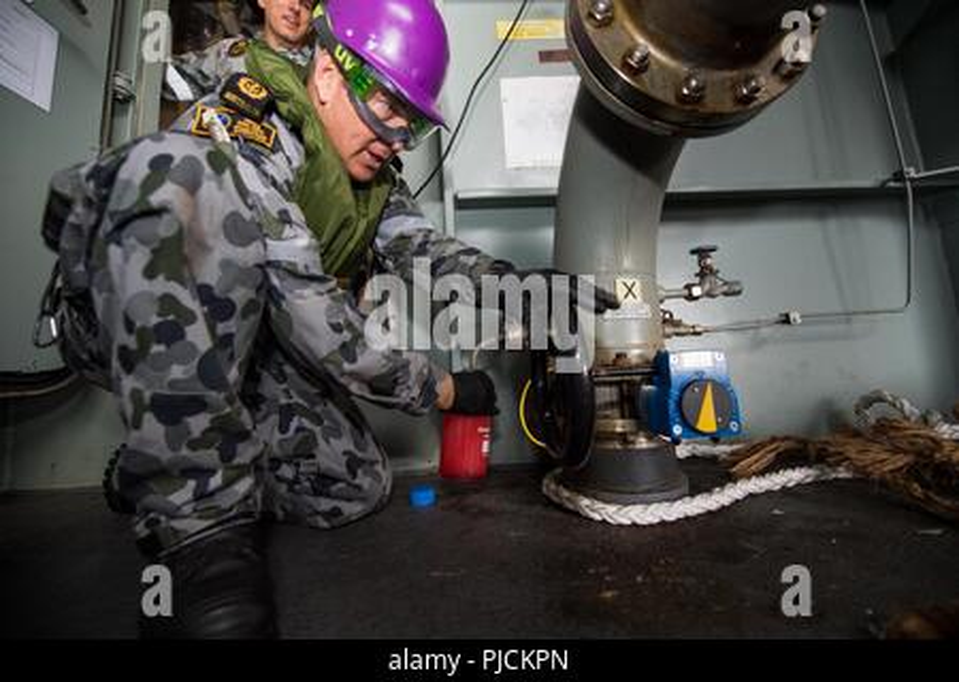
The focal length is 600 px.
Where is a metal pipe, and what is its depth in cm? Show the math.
Position in the image: (614, 218)
Edge pixels: (584, 88), (634, 359)
Size in the image = sqrt((634 - 584)^2 + (359 - 88)^2) = 276 px
Actual size: about 53.5 cm
Distance = focal length * actual size / size in the image = 600 * 53.5 / 276 = 116.3 cm
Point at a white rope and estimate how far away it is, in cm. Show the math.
Position in the image: (687, 501)
Edge pixels: (548, 497), (851, 476)
Size in the image = sqrt((851 - 548)^2 + (497 - 476)^2) = 304 px
Actual size: about 56.8 cm
Distance = focal length * actual size / size in the image = 600 * 56.8 / 304 = 112.1 cm
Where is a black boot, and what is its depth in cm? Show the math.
Position in the image: (218, 589)
Edge pixels: (145, 638), (263, 548)
Size in the image = sqrt((263 - 145)^2 + (638 - 548)^2) = 148 px
Actual size: about 19.9 cm
Distance = focal length * actual size / size in the image = 600 * 19.9 / 148 = 80.7 cm
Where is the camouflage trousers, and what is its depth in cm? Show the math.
Position in the image: (222, 397)
Edge pixels: (111, 235), (307, 525)
Size in the image = sqrt((307 - 111)^2 + (525 - 235)^2) = 350 px
Actual size: about 52.0 cm
Distance = focal length * actual size / size in the image = 600 * 52.0 / 350 = 89.1 cm
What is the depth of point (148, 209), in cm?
85.8
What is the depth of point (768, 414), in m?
1.719
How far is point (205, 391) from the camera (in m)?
0.876
